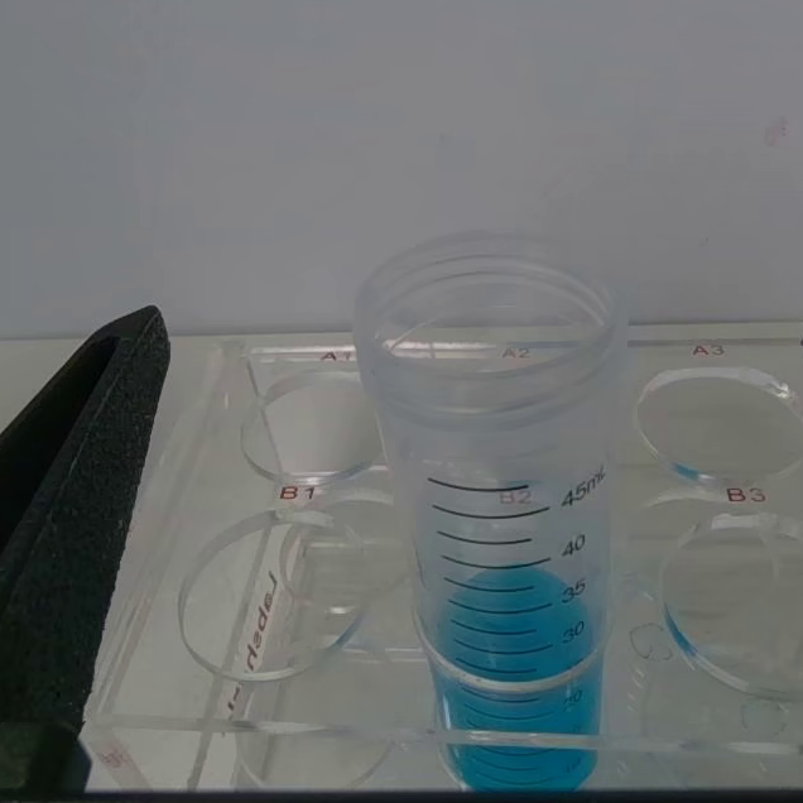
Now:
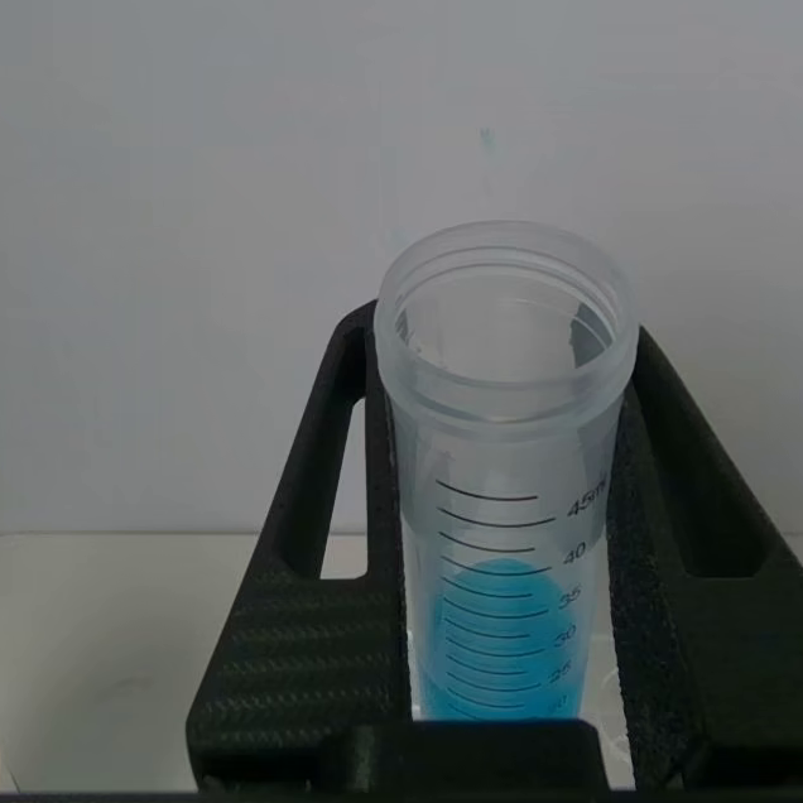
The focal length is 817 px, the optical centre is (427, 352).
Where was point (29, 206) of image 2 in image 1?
out of view
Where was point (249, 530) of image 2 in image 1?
[193, 331]
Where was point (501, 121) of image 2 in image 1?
out of view
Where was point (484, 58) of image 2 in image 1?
out of view
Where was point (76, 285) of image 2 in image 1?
out of view
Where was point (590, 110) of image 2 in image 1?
out of view
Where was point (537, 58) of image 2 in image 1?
out of view
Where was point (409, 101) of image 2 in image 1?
out of view
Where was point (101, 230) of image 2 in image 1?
out of view
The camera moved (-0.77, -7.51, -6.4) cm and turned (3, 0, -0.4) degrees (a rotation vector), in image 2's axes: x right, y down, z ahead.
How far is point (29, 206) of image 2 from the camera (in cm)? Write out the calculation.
Match in image 1: out of view, so can't triangulate
Estimated depth ≈ 27.5 cm
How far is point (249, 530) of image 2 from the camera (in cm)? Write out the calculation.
Match in image 1: (193, 331)
Lens distortion: small
Corrected for the turn = (193, 331) rotated by (-3, 0, 0.4) degrees = (193, 372)
Parallax in y = 372 - 530 = -158 px
Pixels from centre = 372 - 352 = 20 px
Depth = (focal length * move down - pixels from centre * move ahead) / parallax = (817 * (-7.51) - 20 * (-6.4)) / (-158) = (-6135.67 - (-128)) / (-158) = -6007.67 / (-158) = 38.0 cm
